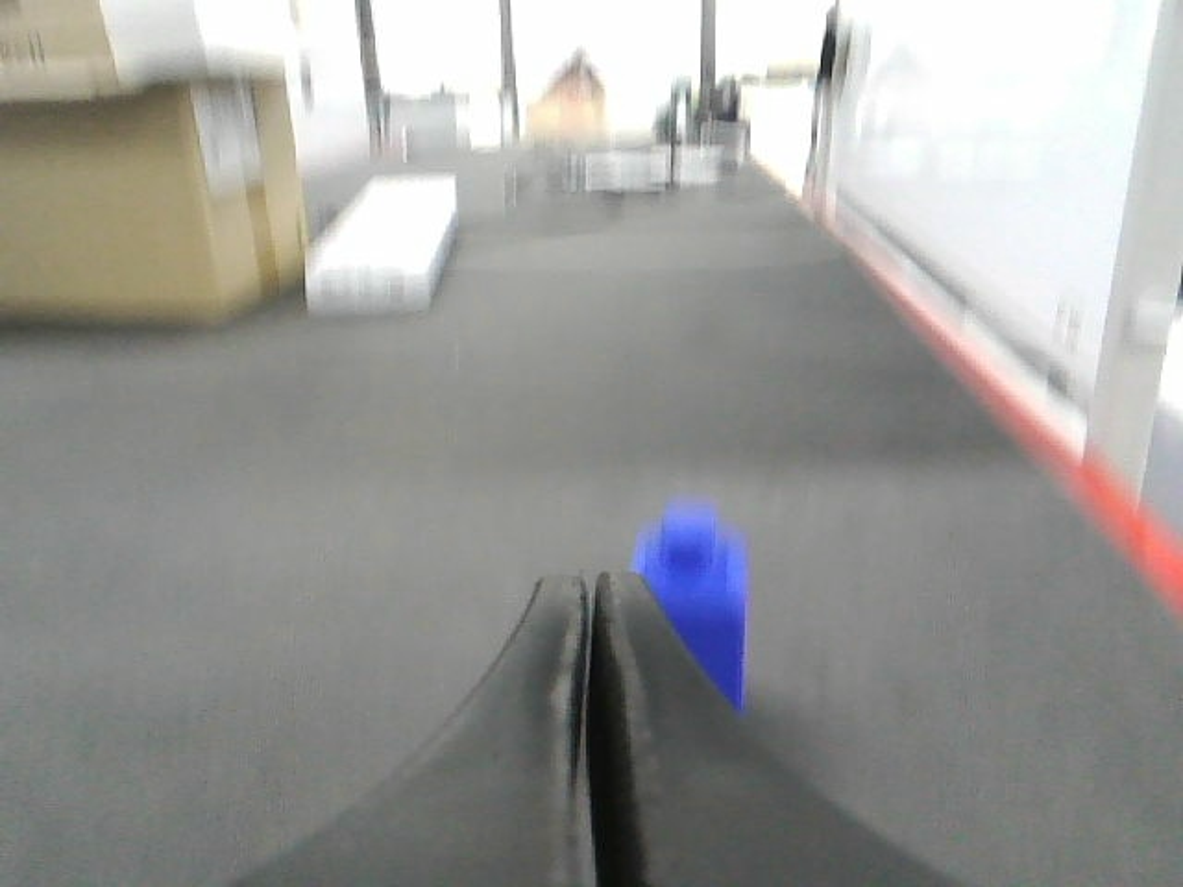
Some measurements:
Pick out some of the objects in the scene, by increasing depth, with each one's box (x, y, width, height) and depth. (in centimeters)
1. blue bottle: [632, 501, 117, 209]; 35.5 cm
2. cardboard box: [0, 0, 296, 102]; 89.0 cm
3. cardboard box: [0, 83, 305, 240]; 99.6 cm

